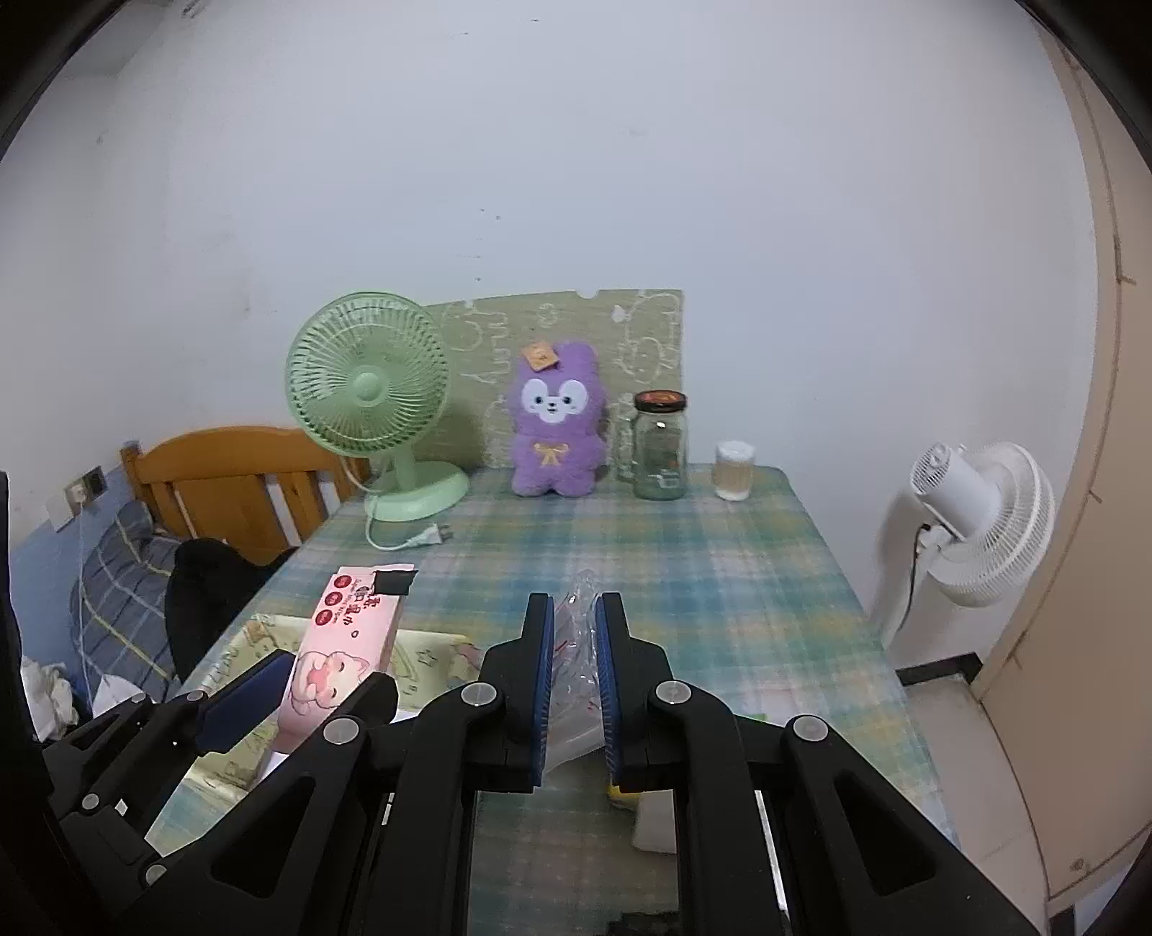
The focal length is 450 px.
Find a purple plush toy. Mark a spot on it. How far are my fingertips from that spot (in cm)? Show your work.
Where the fingertips would meet: pixel (576, 618), depth ≈ 12.9 cm
Purple plush toy: pixel (558, 404), depth ≈ 60.6 cm
Forward = object depth - fingertip depth = 60.6 - 12.9 = 47.7 cm
Right of the fingertips ≈ -2.1 cm
Down from the fingertips ≈ -16.3 cm
Distance = √(forward² + right² + down²) = √(47.7² + (-2.1)² + (-16.3)²) = 50.5 cm
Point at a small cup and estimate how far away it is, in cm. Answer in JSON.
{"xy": [734, 466], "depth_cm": 57.8}
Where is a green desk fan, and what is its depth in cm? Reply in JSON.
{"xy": [366, 375], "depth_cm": 46.7}
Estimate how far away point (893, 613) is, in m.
0.651
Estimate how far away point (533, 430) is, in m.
0.615
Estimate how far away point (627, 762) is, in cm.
6.2
